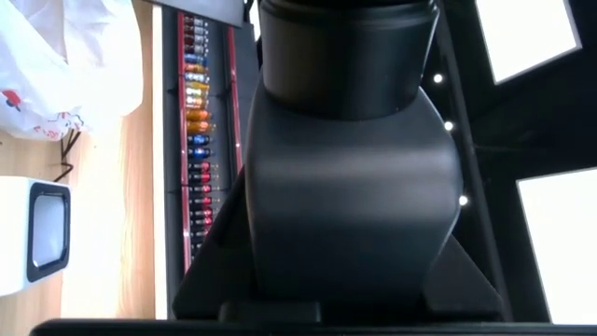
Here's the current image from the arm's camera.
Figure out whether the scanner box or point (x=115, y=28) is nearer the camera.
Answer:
Should be the scanner box.
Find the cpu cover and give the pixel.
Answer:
This photo doesn't show any cpu cover.
